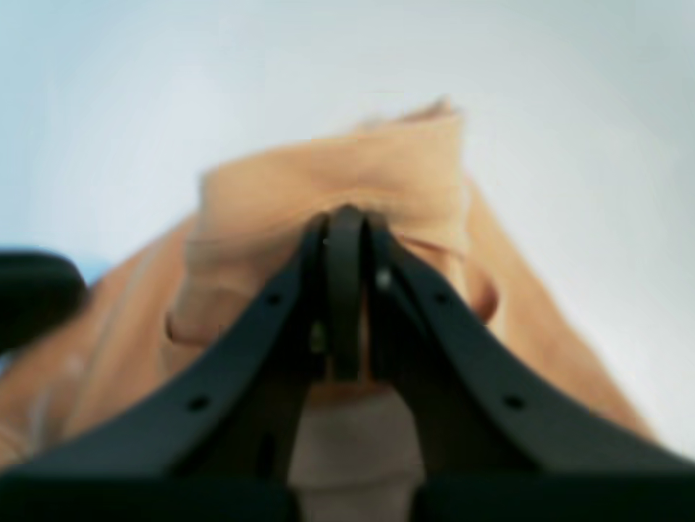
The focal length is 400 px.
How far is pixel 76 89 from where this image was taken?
0.717 feet

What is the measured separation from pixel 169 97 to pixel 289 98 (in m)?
0.066

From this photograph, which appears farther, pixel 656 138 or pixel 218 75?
pixel 218 75

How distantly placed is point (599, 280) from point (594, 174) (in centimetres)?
3.8

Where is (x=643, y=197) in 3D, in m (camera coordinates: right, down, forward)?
(0.102, -0.022, 0.133)

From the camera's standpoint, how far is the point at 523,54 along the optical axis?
151 millimetres

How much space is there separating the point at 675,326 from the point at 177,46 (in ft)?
0.801

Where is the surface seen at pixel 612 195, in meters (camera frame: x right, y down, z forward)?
(0.093, -0.023, 0.136)

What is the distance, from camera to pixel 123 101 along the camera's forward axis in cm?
20.7

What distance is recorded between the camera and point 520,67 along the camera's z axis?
0.151 m

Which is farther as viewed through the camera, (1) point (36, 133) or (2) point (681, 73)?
(1) point (36, 133)

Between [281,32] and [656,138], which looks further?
[281,32]

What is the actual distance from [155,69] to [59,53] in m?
0.072

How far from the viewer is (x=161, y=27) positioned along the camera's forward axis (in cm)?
20.6

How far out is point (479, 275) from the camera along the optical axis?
12.8 centimetres

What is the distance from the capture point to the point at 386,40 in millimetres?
169

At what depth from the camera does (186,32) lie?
0.660ft

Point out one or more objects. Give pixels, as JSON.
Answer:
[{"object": "t-shirt", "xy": [328, 181]}]
